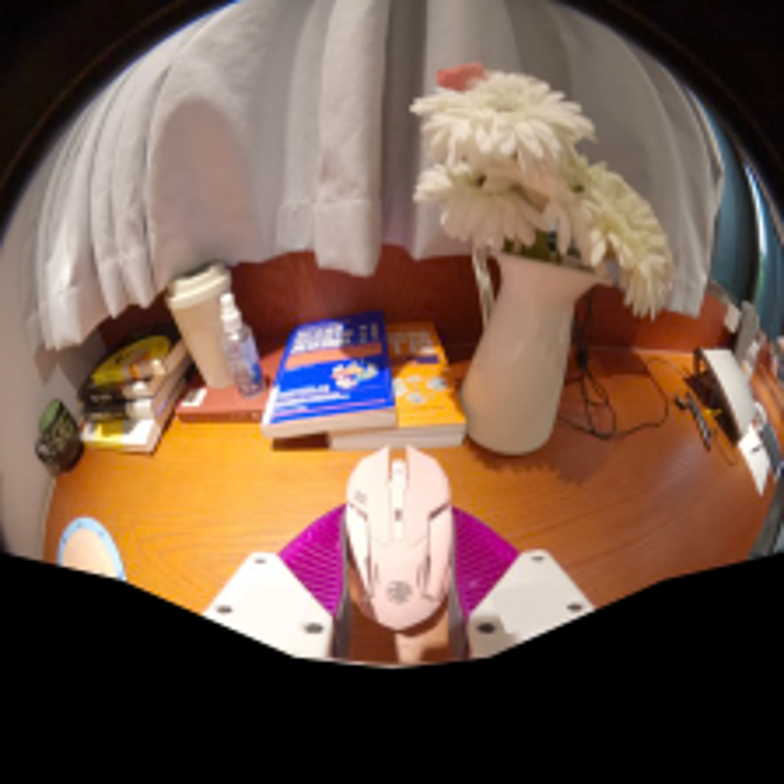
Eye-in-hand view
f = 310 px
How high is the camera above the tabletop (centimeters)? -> Roughly 27 cm
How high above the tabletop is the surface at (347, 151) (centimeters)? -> Roughly 29 cm
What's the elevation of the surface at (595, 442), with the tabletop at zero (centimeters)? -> Roughly 0 cm
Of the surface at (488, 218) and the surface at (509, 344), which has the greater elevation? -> The surface at (488, 218)
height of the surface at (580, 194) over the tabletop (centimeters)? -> Roughly 28 cm
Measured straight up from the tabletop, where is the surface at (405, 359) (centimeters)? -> Roughly 4 cm
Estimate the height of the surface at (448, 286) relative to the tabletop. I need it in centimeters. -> Roughly 10 cm
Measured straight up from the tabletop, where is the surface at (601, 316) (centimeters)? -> Roughly 7 cm
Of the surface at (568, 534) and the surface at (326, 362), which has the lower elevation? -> The surface at (568, 534)
